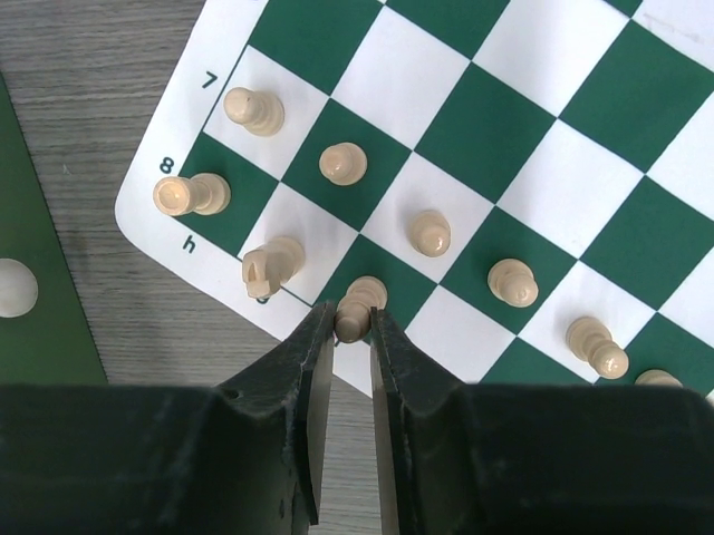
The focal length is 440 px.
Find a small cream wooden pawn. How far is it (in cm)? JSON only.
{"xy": [588, 339], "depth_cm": 15.7}
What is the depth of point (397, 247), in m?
0.170
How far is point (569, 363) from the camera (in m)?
0.171
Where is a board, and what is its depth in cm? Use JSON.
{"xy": [549, 123], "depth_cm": 15.4}
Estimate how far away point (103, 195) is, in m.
0.182
